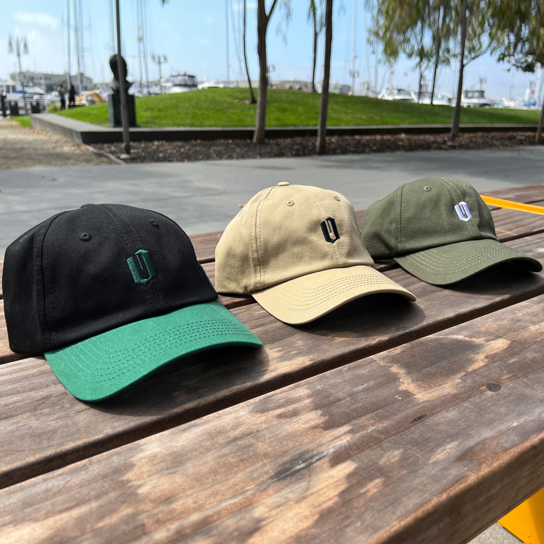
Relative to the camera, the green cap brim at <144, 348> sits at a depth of 69.5 centimetres.
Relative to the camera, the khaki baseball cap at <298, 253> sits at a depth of 76.6 centimetres.
